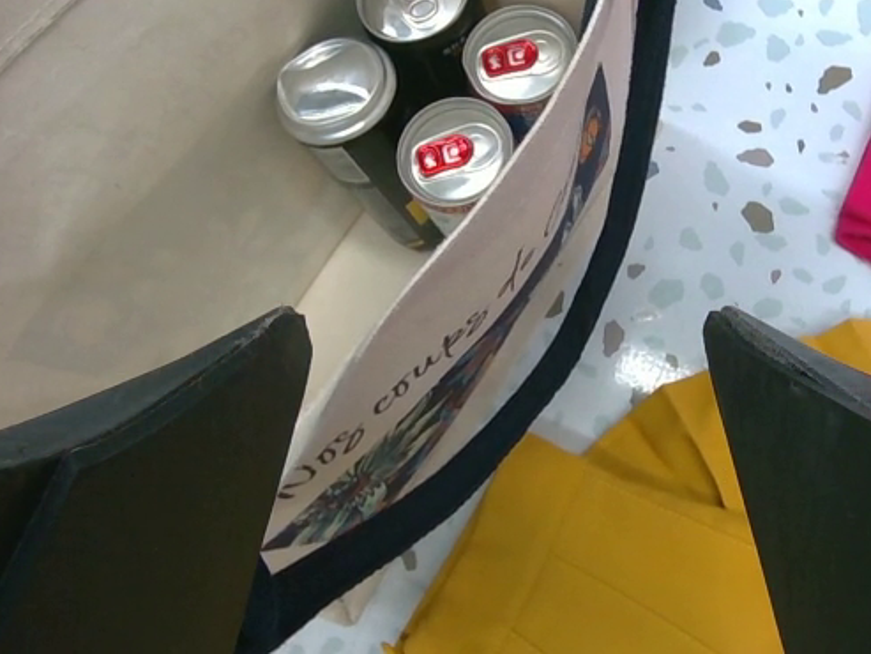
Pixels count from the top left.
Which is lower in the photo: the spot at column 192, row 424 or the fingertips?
The spot at column 192, row 424 is lower in the photo.
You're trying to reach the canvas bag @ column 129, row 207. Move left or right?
I'm going with left.
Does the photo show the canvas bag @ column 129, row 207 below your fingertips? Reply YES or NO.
NO.
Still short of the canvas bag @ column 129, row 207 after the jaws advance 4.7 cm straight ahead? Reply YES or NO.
YES
